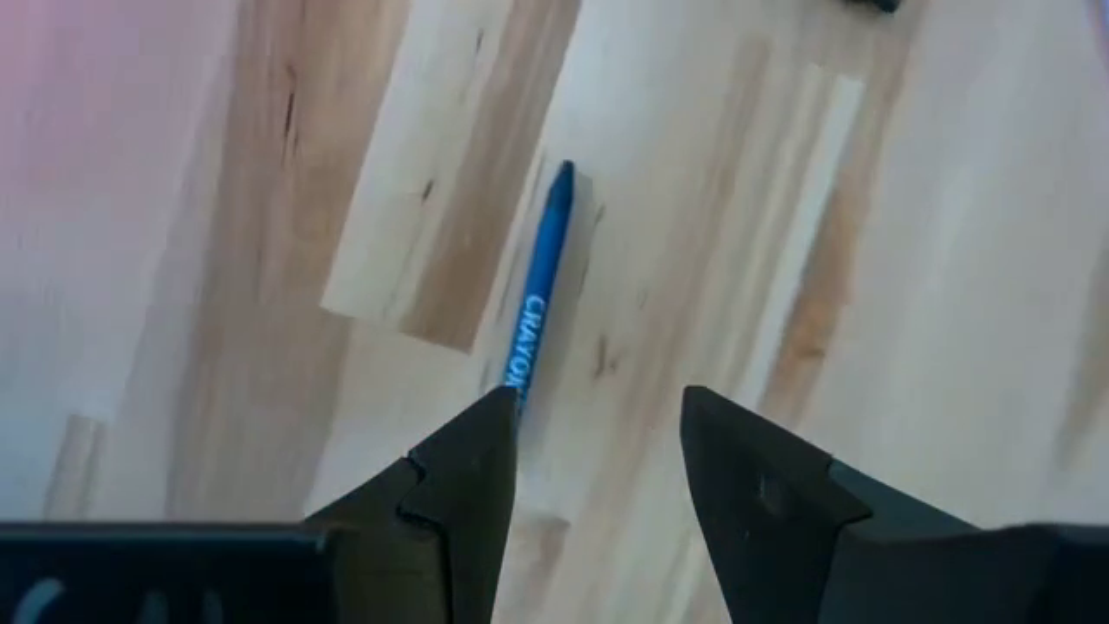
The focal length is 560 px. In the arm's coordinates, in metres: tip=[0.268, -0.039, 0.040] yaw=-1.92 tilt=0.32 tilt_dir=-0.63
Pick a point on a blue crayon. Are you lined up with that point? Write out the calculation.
Blue crayon: pixel (532, 304)
Spot straight below the gripper: (577, 374)
Offset right in the image ≈ -0.013 m
Offset up in the image ≈ 0.021 m
Image right, in the arm's axes = (cos(yaw), sin(yaw)) = (cos(-1.92), sin(-1.92)) = (-0.342, -0.940)
Image up, in the arm's axes = (-sin(yaw), cos(yaw)) = (0.940, -0.342)
Move = offset right × image right + offset up × image up = -0.013 × (-0.342, -0.940) + 0.021 × (0.940, -0.342) = (0.024, 0.005) m
Target = tip + move = (0.268, -0.039) + (0.024, 0.005) = (0.292, -0.034) m
Length of the move = √(0.024² + 0.005²) = 0.025 m
Lined up (within 0.02 m)? 0.025 ≥ 0.02, so no
